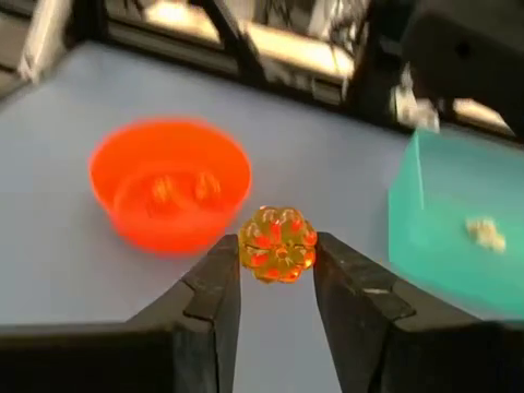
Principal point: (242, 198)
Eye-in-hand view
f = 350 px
Camera-frame coordinates of the orange trinket (x right, y up, z backward), in millimetres?
[10, -13, -100]

